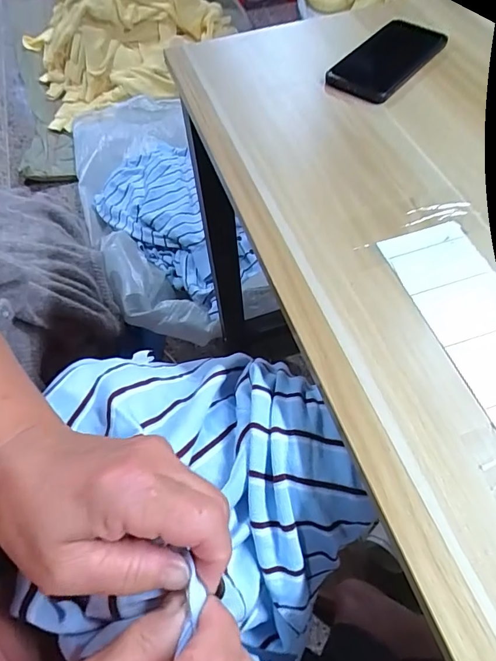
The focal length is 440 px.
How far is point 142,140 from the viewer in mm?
1551

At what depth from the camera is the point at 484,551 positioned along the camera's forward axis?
25.8 centimetres

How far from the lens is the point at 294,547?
1.030ft

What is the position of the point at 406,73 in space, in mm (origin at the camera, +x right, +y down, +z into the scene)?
(182, -295, 504)

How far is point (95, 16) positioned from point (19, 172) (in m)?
0.693

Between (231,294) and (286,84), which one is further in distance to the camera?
(231,294)

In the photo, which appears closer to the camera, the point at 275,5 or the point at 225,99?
the point at 225,99

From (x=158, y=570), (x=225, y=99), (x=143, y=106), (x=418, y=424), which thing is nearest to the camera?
(x=158, y=570)

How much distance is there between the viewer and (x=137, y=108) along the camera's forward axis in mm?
1527

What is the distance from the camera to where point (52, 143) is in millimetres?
1562

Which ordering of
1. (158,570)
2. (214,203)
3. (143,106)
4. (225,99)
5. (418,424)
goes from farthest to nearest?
1. (143,106)
2. (214,203)
3. (225,99)
4. (418,424)
5. (158,570)

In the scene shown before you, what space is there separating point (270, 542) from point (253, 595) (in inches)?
1.52

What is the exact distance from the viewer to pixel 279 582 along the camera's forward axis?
1.048ft

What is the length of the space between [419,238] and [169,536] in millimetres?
322

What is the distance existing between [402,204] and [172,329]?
73.9 centimetres

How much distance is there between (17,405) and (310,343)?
0.202m

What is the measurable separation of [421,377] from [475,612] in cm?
14.3

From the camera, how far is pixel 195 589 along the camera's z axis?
0.184 metres

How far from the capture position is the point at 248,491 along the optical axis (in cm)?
32.1

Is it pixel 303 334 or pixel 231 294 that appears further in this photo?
pixel 231 294

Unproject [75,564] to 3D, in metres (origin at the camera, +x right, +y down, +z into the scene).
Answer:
(-0.066, 0.090, 0.169)

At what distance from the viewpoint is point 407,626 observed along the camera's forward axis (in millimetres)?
546

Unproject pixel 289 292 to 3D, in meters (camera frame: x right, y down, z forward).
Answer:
(0.034, -0.032, 0.366)
